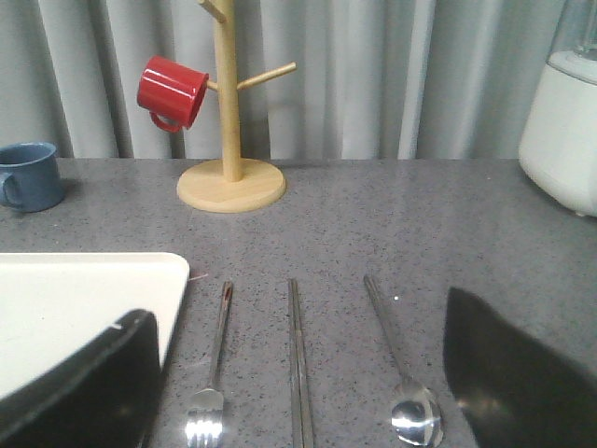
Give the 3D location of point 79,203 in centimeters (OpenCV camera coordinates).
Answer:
(-27.5, -1.2, 59.0)

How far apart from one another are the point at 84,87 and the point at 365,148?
17.00 inches

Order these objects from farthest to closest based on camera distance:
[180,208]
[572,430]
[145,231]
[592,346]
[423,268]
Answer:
[180,208], [145,231], [423,268], [592,346], [572,430]

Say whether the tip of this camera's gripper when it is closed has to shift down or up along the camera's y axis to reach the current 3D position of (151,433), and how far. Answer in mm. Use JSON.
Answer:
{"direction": "down", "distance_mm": 120}

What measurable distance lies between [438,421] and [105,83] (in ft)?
2.106

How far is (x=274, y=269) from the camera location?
481 mm

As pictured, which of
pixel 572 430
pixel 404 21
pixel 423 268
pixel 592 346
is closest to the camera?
pixel 572 430

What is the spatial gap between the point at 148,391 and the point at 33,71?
72.9 cm

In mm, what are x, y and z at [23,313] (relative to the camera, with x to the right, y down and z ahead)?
(-244, 90, 416)

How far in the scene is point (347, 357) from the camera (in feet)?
1.246

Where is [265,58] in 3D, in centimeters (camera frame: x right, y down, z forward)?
(-4.4, -22.5, 66.9)

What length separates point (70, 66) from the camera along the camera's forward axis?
2.189 ft

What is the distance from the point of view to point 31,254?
0.478 metres

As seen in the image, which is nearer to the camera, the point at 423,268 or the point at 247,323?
the point at 247,323

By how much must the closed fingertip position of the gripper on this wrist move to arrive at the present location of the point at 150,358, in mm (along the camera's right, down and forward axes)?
(-36, 2, -10)

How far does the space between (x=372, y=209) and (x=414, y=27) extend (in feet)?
0.861

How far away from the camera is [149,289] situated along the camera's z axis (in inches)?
17.55

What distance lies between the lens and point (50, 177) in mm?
576

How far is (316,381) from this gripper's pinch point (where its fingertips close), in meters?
0.263

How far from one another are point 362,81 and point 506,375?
2.047 feet

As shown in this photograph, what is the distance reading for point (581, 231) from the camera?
551mm

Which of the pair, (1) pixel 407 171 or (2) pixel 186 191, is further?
(1) pixel 407 171

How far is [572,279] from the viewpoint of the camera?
18.63 inches

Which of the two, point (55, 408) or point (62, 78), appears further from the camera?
point (62, 78)

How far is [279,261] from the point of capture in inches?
19.36

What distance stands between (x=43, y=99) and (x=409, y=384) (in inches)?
26.32

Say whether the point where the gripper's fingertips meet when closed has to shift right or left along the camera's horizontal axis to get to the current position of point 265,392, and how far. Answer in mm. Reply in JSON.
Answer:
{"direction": "left", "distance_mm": 26}
